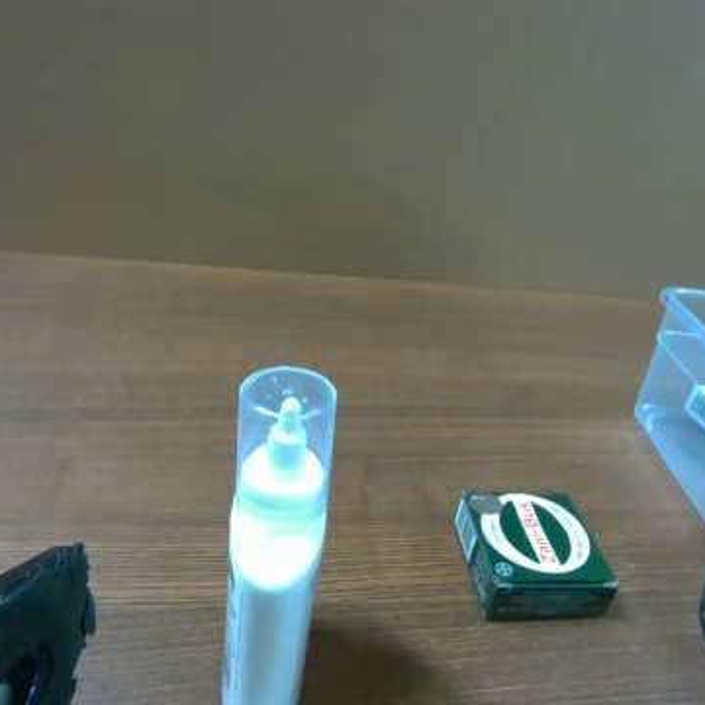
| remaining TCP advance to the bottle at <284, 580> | 6.4 cm. |
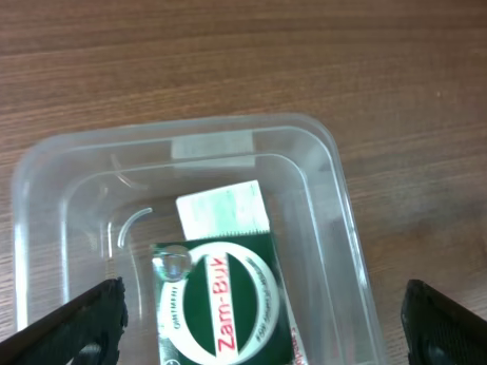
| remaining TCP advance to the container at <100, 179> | 7.9 cm. |
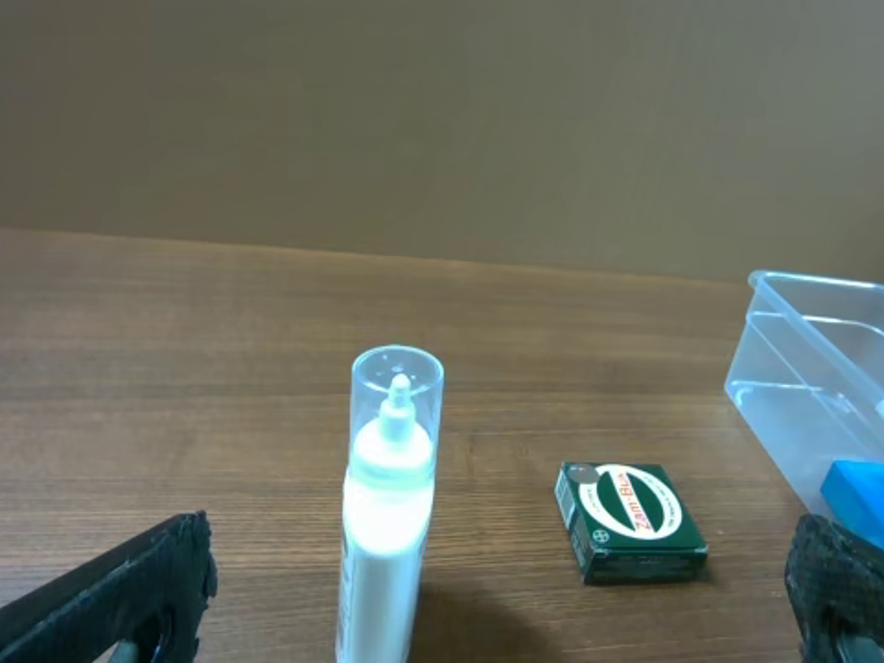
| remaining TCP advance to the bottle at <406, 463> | 7.4 cm. |
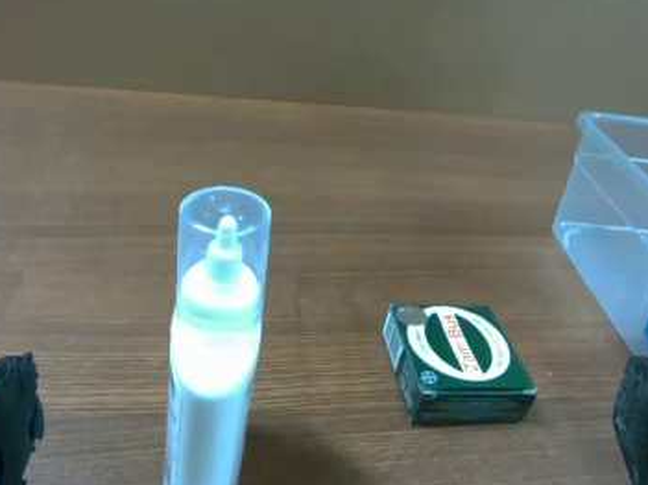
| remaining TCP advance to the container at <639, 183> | 25.8 cm. |
